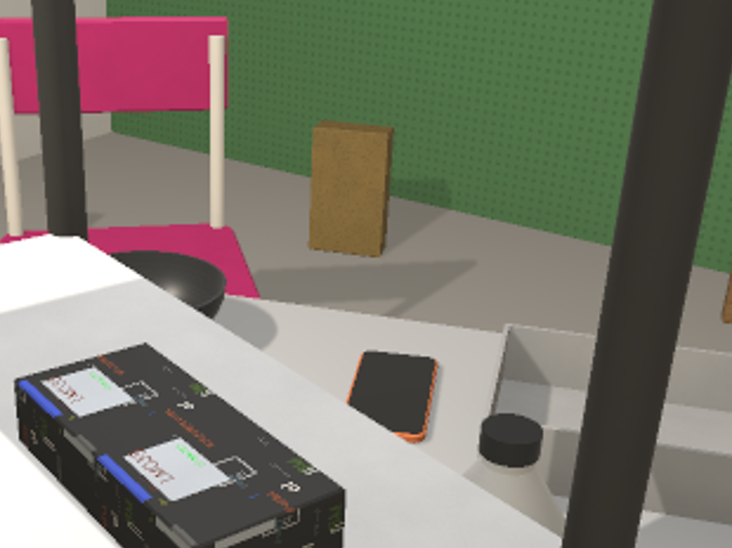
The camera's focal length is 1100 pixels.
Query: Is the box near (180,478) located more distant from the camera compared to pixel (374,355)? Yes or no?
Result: No.
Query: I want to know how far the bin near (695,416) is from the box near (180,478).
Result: 69.3 cm.
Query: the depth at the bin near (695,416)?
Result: 93.5 cm.
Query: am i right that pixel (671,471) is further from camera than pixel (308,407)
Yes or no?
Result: Yes.
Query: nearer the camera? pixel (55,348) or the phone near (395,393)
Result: Pixel (55,348).
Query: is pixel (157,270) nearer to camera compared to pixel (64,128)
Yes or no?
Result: No.
